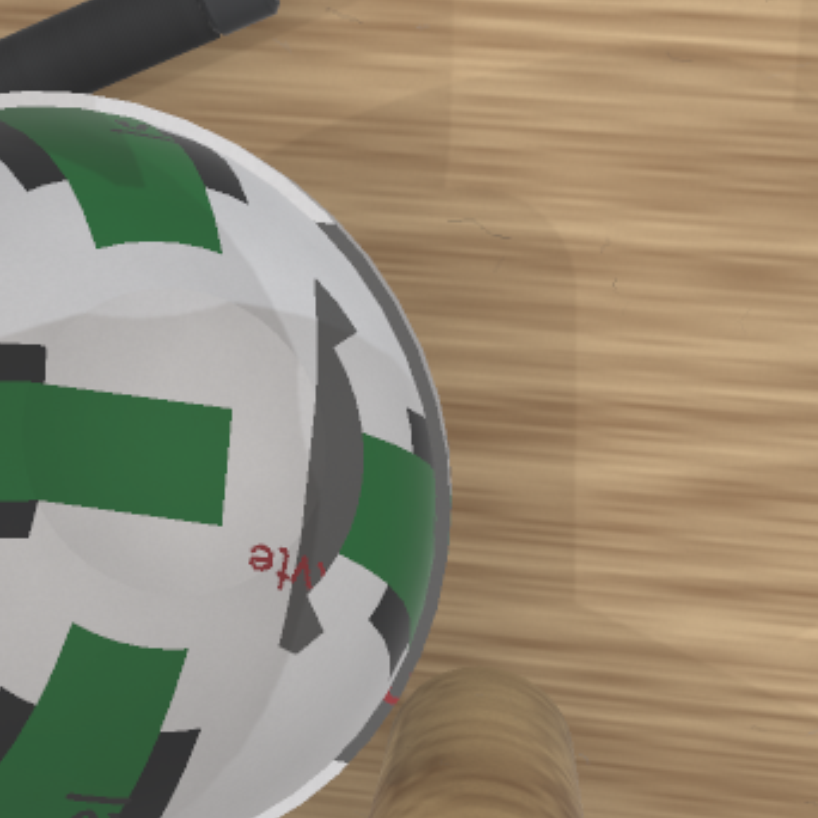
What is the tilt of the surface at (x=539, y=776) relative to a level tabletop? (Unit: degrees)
90
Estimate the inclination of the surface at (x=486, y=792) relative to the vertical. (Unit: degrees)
0
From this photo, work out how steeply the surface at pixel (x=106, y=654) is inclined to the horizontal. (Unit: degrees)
52
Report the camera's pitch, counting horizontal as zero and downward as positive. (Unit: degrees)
82
